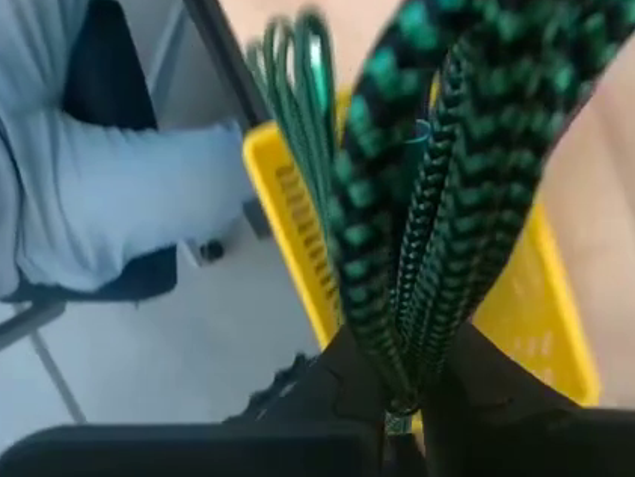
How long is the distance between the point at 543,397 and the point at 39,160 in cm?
73.4

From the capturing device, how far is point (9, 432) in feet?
7.123

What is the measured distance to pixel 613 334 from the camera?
228 mm

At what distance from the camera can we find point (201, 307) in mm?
1441

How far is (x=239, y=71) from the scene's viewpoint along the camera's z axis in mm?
280

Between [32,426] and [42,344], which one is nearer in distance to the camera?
[42,344]

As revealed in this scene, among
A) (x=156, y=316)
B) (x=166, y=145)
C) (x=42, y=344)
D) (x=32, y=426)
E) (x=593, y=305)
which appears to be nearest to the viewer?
(x=593, y=305)

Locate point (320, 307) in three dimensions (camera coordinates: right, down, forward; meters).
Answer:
(0.002, 0.032, 0.230)

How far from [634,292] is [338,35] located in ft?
0.622

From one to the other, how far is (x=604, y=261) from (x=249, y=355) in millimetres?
1272

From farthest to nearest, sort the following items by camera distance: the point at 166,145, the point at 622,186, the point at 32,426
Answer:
the point at 32,426
the point at 166,145
the point at 622,186

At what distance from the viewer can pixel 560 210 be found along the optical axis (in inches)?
8.78

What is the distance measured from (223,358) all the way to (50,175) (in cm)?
90.6

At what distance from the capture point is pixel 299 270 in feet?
0.753

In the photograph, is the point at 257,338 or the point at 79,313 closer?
the point at 257,338

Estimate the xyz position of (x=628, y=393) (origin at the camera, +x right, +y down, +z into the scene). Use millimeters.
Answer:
(155, 77, 233)

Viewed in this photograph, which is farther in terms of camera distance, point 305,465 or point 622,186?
point 622,186

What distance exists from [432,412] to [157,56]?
121.6 centimetres

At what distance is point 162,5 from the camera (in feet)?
3.828

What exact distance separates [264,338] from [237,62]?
1150mm

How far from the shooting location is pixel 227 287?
136.9cm

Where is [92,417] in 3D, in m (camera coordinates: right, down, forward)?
(-0.841, 0.672, 1.882)

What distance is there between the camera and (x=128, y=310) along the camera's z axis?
5.245 ft
